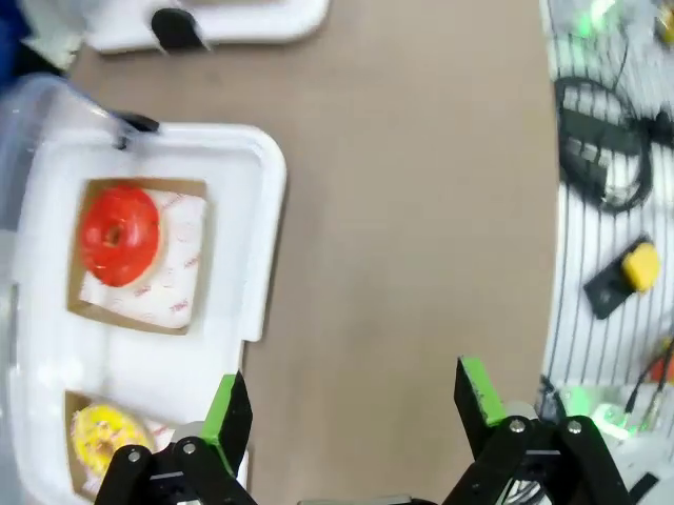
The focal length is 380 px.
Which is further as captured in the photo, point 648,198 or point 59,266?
point 648,198

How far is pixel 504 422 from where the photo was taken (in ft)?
0.304

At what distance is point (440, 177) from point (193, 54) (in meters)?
0.294

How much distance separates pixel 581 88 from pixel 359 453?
590 mm

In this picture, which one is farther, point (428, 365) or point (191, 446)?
point (428, 365)

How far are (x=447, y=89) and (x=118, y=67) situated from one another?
0.374m

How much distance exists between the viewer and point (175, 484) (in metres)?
0.086

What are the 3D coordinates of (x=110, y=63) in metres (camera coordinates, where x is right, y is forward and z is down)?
(-0.277, 0.365, -0.238)

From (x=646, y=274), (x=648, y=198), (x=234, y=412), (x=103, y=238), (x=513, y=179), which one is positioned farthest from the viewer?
(x=648, y=198)

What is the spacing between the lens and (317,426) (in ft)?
1.013

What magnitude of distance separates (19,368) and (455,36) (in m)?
0.617

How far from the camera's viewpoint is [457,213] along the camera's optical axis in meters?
0.322

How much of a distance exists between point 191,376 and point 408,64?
0.360 m

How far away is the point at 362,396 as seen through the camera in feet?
1.016

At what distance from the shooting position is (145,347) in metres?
0.320

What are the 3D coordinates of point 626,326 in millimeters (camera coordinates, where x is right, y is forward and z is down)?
(420, 435, 100)

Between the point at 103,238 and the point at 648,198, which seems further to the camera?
the point at 648,198

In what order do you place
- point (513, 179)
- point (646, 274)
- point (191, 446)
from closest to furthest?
1. point (191, 446)
2. point (513, 179)
3. point (646, 274)

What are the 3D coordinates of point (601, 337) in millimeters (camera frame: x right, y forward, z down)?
(373, 438, 112)

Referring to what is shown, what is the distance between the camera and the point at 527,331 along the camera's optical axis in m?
0.307

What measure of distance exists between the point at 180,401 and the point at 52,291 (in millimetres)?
191

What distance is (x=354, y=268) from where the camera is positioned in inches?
12.65

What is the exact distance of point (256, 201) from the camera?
324 millimetres
